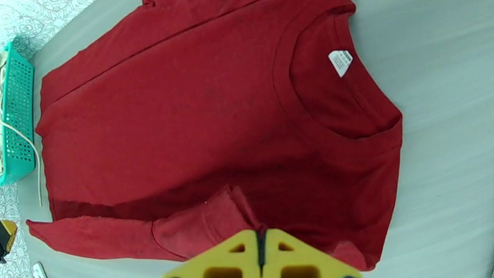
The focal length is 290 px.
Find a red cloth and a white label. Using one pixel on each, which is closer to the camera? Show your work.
Red cloth: pixel (206, 121), depth: about 33.9 cm
White label: pixel (341, 59), depth: about 28.7 cm
Compare the depths: 28.7 < 33.9
Answer: white label
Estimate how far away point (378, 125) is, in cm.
26.9
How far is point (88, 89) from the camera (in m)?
0.42
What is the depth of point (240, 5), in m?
0.35
